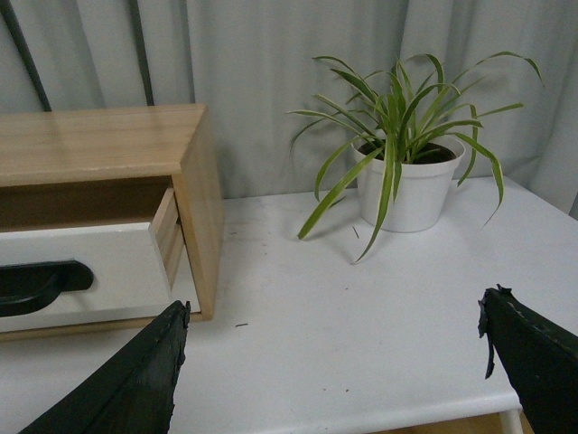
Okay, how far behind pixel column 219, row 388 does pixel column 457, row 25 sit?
~21.4 cm.
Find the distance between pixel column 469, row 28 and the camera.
~57.9 cm.
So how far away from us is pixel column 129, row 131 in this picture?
~43.8 cm.
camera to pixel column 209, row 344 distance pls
~41.8 cm.
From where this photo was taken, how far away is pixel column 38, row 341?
~42.9 cm.
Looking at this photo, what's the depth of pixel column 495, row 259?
~53.5 cm.
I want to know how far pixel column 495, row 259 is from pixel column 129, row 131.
~54.0 cm.
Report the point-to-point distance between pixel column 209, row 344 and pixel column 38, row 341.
~20.9 cm.
